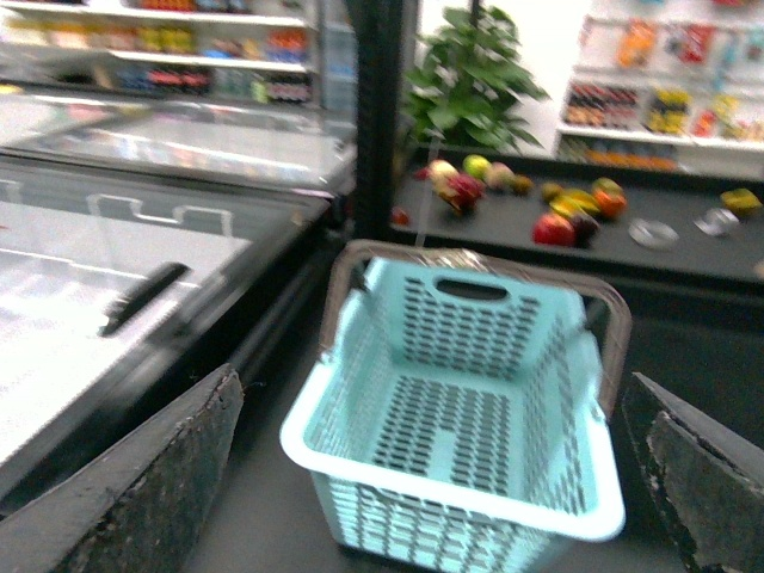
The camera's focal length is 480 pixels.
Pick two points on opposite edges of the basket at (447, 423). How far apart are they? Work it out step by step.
True size ≈ 29.5 cm
Edge pixels: (299, 394), (607, 428)
Size in pixels = √((607 − 299)² + (428 − 394)²) = 310 px
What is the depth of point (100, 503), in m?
0.065
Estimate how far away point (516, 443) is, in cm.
67.3
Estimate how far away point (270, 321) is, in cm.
78.4
